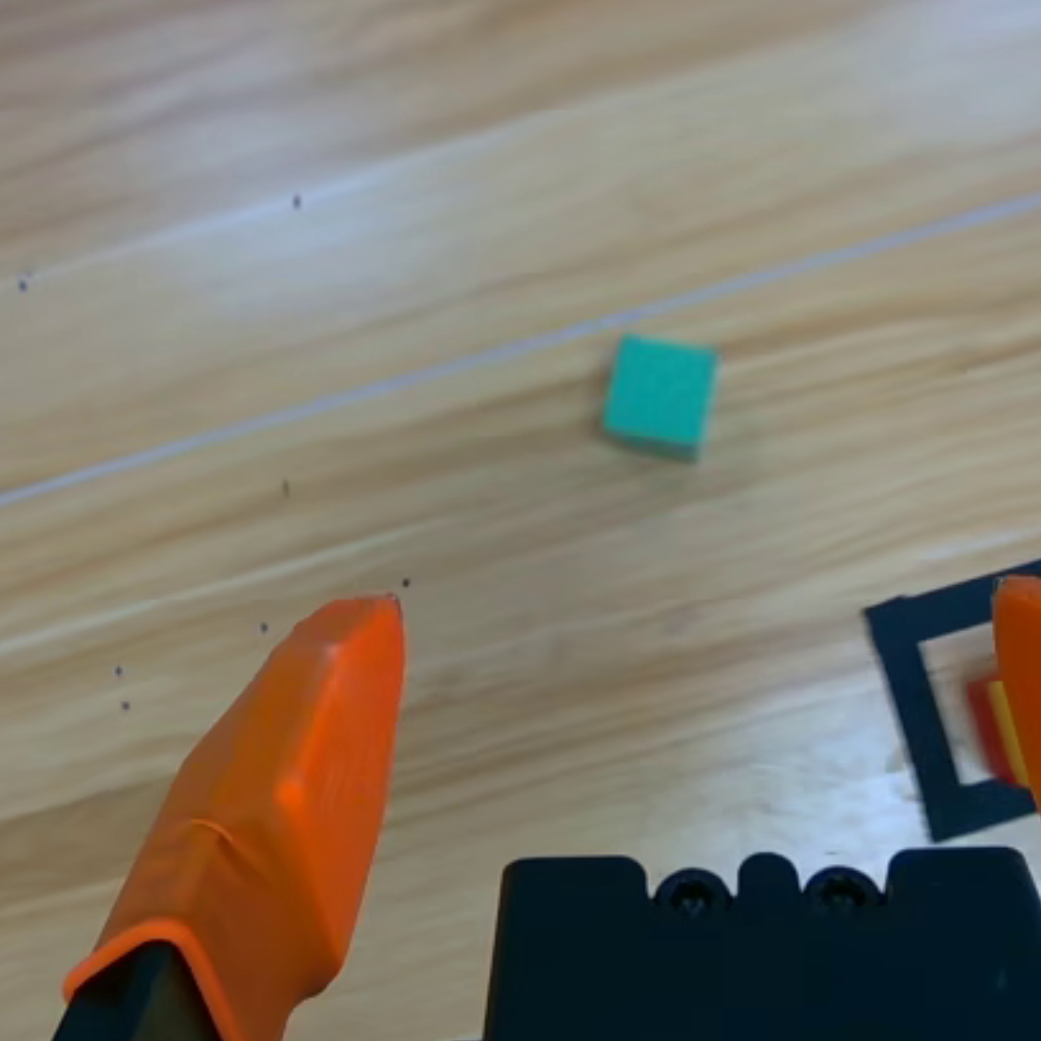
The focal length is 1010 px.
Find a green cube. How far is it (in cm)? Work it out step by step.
Location: (659, 394)
Edge pixels: (650, 449), (670, 344)
Span in the image = √((670 - 650)² + (449 - 344)²) = 107 px
True span ≈ 4.3 cm
Depth = focal length · true span / span in the image = 1010 · 4.3 / 107 = 40.6 cm
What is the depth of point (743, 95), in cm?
45.7
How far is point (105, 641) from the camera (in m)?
0.450
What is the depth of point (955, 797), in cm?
42.3
